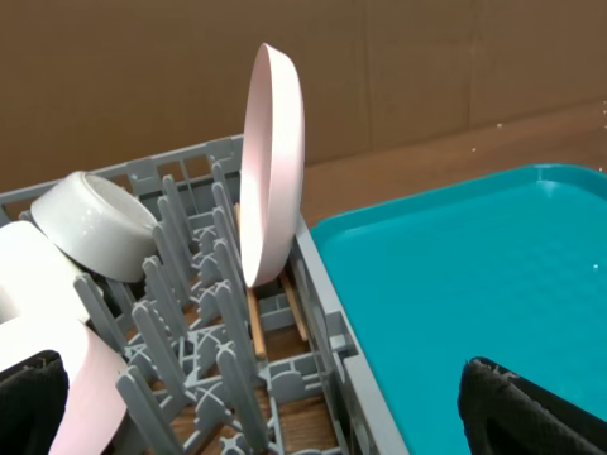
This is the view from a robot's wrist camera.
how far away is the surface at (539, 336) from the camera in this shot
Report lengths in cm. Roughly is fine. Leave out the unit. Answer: 30
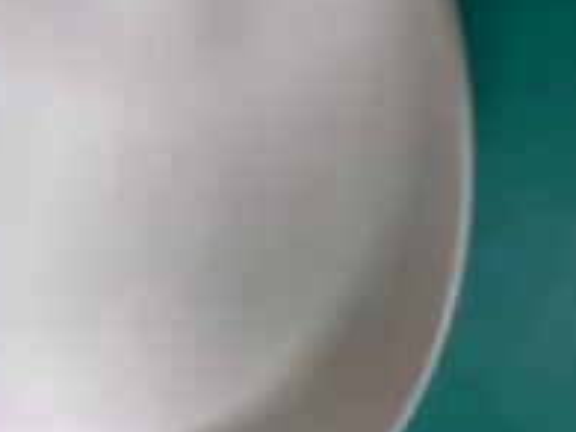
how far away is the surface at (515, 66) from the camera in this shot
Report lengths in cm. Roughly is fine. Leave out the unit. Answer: 12
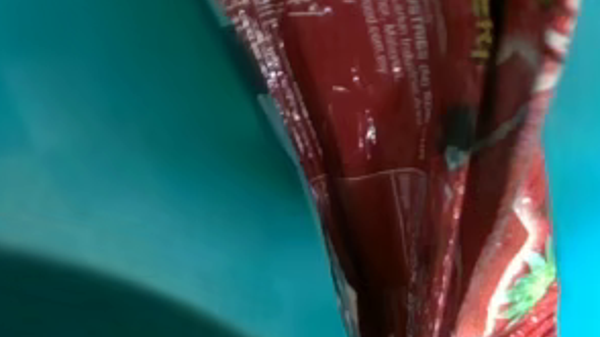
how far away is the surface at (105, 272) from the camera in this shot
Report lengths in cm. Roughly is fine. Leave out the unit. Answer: 11
